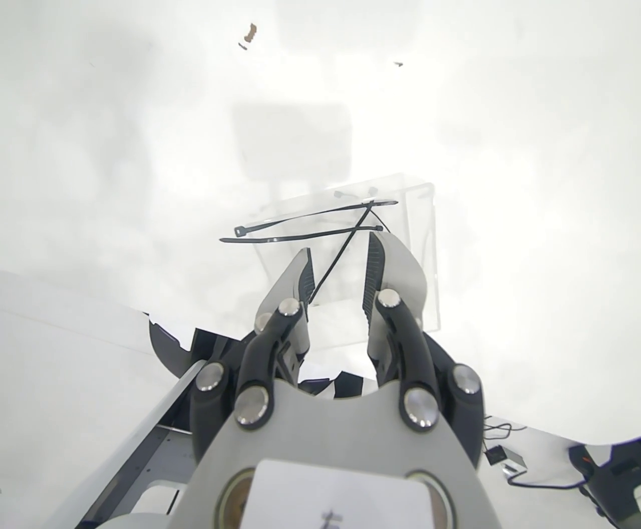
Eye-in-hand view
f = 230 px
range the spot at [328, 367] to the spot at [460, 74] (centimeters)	25
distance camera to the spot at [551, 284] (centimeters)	17
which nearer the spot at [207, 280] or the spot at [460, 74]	spot at [460, 74]
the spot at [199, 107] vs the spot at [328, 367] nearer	spot at [199, 107]
